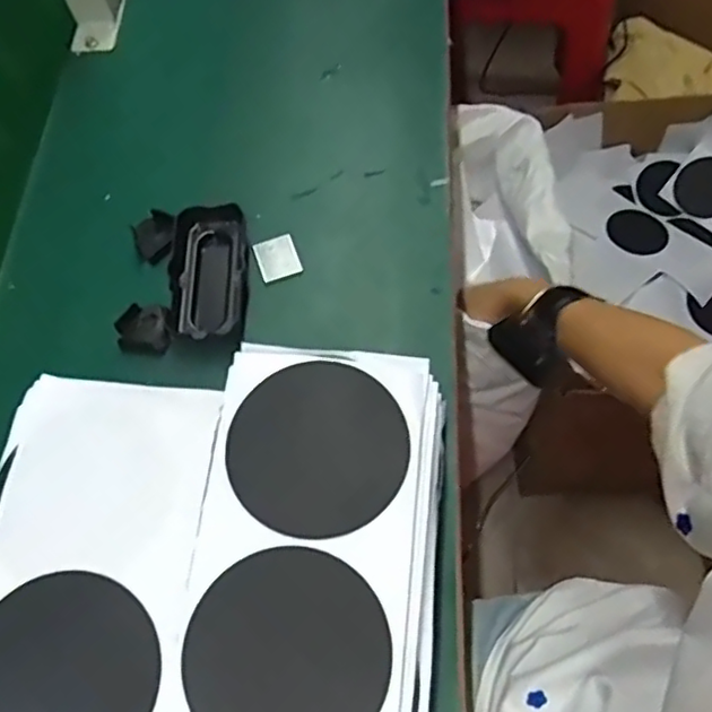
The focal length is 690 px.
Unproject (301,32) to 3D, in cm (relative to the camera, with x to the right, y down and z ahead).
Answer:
(-4.8, -28.6, 60.6)

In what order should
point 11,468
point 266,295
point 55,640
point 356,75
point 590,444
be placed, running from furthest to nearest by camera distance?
point 590,444 → point 356,75 → point 266,295 → point 11,468 → point 55,640

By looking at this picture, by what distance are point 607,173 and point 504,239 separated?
0.36 metres

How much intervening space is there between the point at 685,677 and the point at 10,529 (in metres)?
0.34

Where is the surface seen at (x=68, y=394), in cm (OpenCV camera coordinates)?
(-16.1, 2.2, 38.3)

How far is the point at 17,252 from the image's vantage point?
0.54 meters

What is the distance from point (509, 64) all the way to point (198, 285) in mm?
1035

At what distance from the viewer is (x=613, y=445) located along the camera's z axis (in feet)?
3.37

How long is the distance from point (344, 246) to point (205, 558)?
0.841 feet

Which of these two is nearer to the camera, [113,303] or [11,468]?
[11,468]

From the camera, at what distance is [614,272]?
3.465ft

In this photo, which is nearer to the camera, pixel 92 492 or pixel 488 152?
pixel 92 492

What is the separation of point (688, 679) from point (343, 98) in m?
0.46

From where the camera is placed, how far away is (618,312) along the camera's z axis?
53.8 cm

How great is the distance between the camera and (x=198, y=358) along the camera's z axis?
1.583 feet

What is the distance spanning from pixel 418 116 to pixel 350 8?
0.15 metres

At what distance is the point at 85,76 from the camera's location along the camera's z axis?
2.013 ft

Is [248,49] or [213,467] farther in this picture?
[248,49]

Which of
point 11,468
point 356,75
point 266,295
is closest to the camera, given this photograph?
point 11,468

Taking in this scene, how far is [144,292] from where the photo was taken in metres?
0.52

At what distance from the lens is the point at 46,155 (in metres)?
0.57

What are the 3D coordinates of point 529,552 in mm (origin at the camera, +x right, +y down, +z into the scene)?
(278, 314, 1098)

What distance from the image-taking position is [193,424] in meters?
0.37
